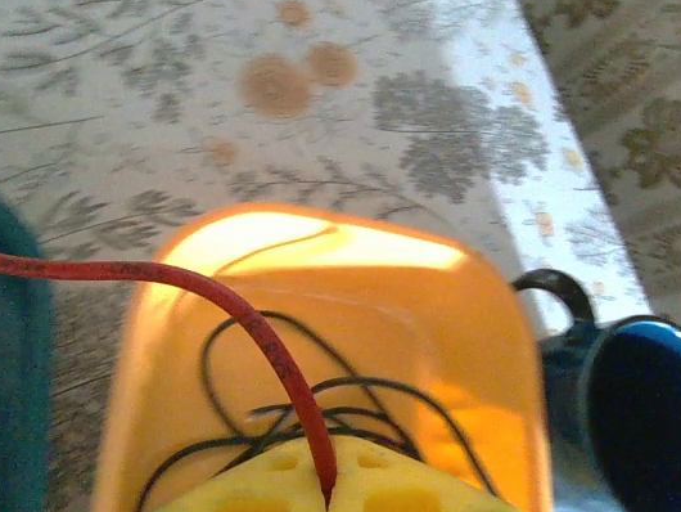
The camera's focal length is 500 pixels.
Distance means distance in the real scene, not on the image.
Question: how far apart the spot at (523, 315) and the spot at (610, 411)
Tell me briefly.
Answer: About 9.8 cm.

Question: how far apart the spot at (512, 185) and the spot at (438, 420)
Tell me briefly.
Answer: About 16.1 cm.

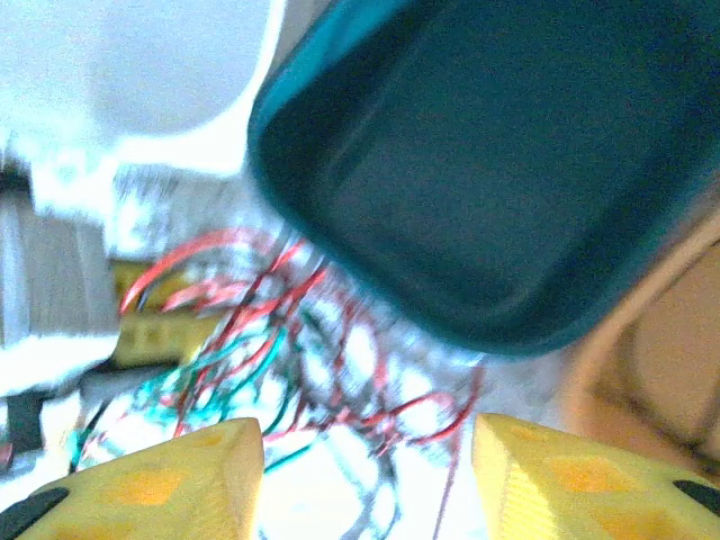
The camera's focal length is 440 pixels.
Question: how far apart the spot at (82, 279) and the spot at (630, 294)
Tell me briefly.
Answer: About 17.5 cm.

Question: how far apart the spot at (666, 69) and the spot at (592, 335)
Tell me briefly.
Answer: About 16.5 cm.

